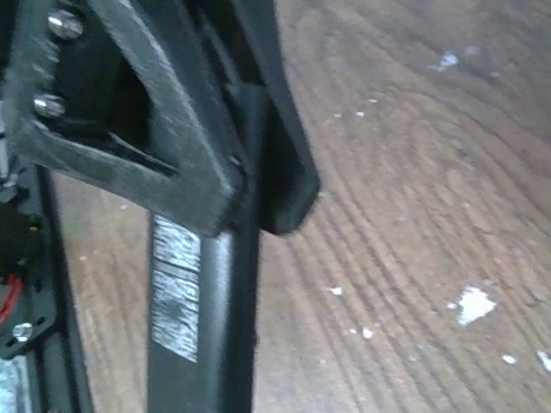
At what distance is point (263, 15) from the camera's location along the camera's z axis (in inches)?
5.50

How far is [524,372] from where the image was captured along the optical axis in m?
0.252

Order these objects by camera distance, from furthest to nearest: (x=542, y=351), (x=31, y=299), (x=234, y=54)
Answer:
1. (x=31, y=299)
2. (x=542, y=351)
3. (x=234, y=54)

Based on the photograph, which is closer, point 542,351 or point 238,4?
point 238,4

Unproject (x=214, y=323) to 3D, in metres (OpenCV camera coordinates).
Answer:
(-0.013, 0.026, 0.117)

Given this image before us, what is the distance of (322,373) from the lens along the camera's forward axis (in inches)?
11.76

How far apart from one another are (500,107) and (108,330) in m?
0.305

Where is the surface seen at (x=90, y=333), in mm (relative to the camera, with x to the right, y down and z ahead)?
(-142, 97, 401)

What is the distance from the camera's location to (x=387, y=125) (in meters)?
0.355

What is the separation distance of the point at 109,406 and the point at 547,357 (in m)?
0.276

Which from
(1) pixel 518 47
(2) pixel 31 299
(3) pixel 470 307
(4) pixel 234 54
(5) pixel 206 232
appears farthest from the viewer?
(2) pixel 31 299

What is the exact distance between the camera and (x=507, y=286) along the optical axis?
0.273 meters

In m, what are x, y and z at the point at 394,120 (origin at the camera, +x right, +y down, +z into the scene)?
(0.076, -0.054, 0.353)

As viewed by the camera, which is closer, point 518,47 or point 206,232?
point 206,232

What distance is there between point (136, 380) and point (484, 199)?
252 mm

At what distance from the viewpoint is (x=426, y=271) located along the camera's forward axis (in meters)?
0.298

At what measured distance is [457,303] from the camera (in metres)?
0.282

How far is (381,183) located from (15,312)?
12.54 inches

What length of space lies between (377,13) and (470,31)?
0.074m

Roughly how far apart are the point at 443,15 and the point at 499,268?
18.4cm

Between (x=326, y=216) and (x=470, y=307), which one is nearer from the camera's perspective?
(x=470, y=307)

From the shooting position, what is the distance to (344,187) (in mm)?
349

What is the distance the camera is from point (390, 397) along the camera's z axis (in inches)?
10.84
